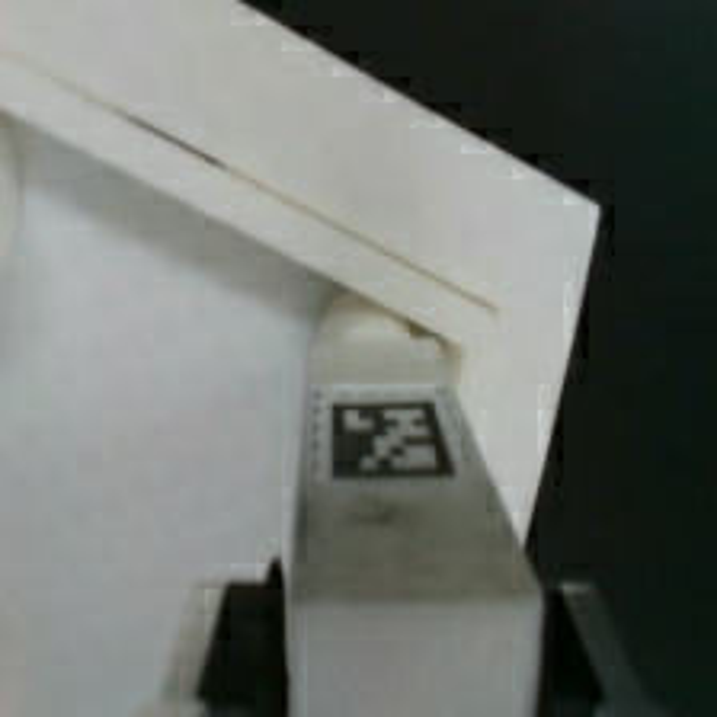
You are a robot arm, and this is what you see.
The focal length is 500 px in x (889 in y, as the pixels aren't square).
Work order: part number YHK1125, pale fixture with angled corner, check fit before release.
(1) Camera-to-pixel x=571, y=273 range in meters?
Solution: 0.127 meters
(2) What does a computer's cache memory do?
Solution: It keeps frequently used data close to the processor so it can be reached quickly.
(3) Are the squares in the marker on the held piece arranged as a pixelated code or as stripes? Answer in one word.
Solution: Code
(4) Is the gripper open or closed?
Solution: Closed around a pale piece
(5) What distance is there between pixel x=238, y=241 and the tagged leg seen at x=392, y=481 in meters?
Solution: 0.085 meters
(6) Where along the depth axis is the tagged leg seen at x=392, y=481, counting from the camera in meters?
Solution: 0.075 meters
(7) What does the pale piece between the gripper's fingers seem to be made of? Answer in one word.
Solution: Plastic
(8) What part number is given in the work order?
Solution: The part number is YHK1125.
